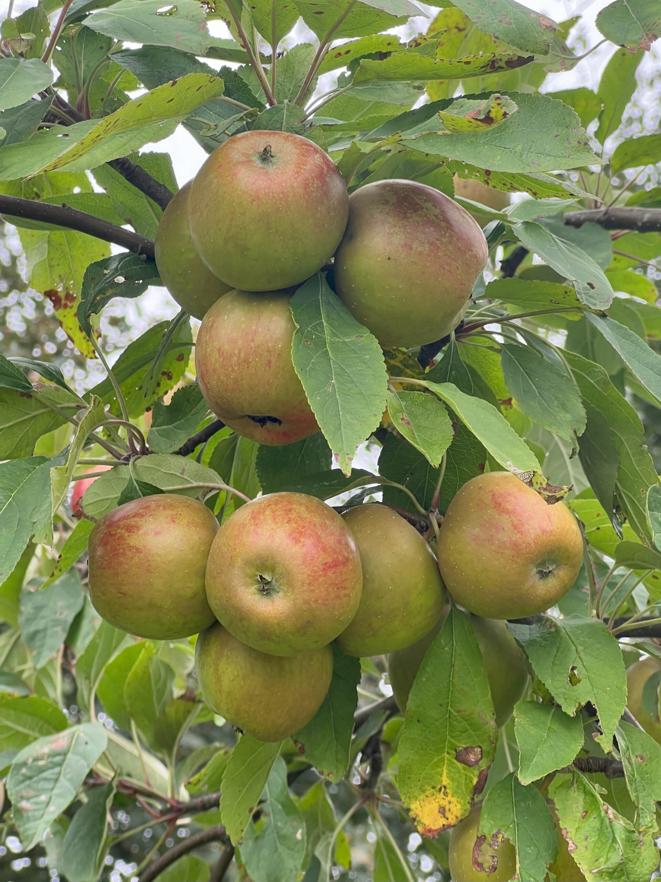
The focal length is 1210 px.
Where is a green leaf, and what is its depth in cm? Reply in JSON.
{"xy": [447, 729], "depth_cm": 55.0}
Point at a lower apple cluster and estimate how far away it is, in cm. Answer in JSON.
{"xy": [329, 588], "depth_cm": 48.8}
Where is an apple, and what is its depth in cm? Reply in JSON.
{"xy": [407, 261], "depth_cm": 51.7}
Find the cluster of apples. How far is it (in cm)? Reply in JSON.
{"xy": [283, 248], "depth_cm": 50.7}
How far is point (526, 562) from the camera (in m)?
0.525
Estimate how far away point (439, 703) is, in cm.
55.3
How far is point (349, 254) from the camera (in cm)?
52.9
